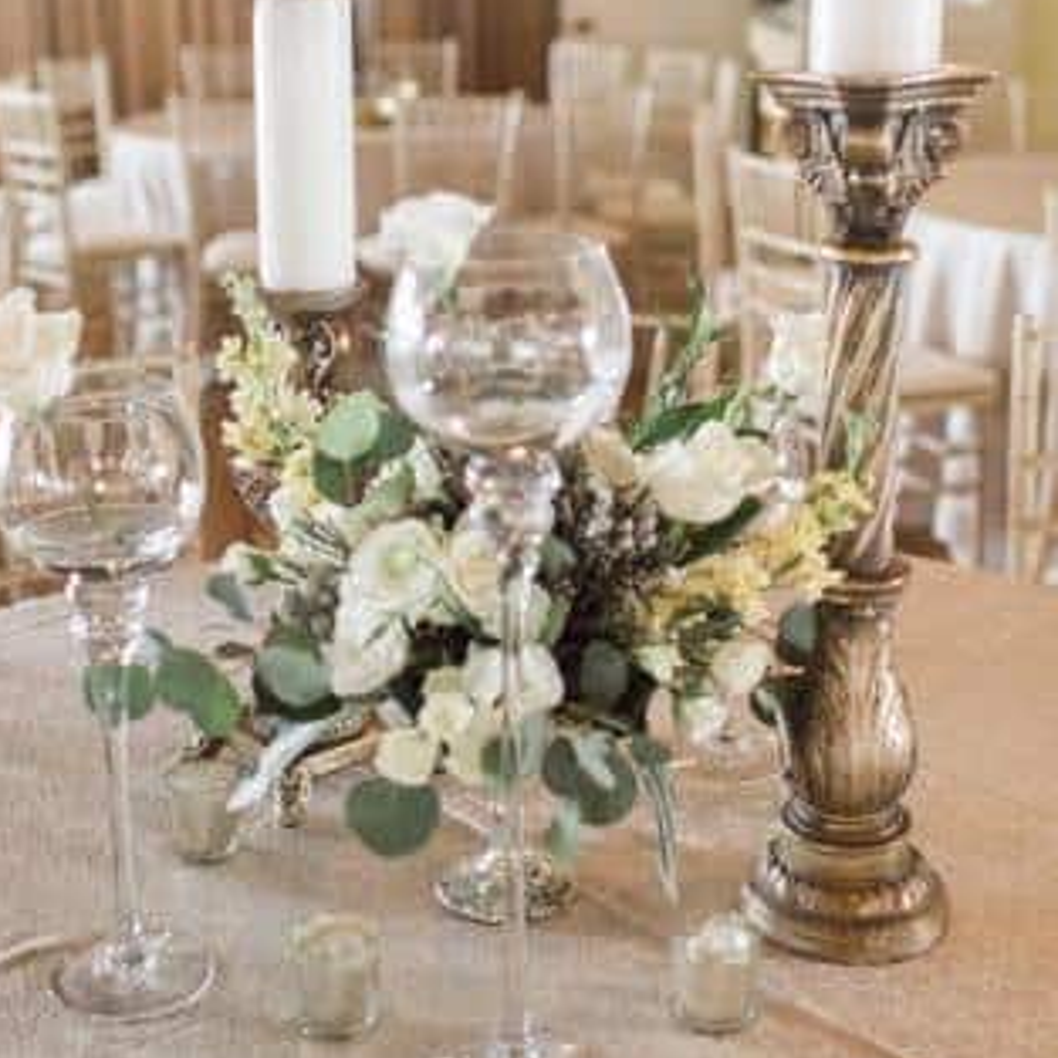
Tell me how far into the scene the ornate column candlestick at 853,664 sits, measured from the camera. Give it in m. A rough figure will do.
1.71 m
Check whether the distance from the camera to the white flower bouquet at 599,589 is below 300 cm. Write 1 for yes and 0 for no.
1
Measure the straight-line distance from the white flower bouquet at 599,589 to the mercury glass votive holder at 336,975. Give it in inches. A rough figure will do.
10 in
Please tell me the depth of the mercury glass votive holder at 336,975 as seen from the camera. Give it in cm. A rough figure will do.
164 cm
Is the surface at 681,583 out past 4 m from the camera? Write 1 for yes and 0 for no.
0
